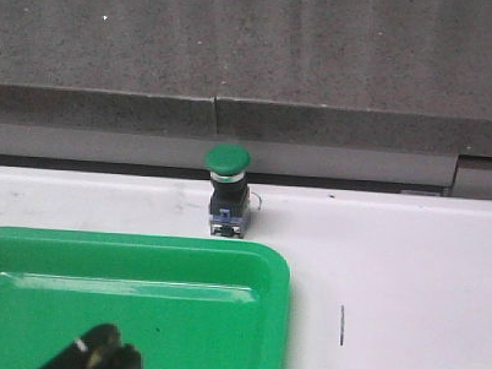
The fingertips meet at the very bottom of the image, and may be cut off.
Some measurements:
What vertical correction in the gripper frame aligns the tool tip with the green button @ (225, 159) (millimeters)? Down: 73 mm
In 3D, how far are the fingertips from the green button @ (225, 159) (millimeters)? Approx. 389 mm
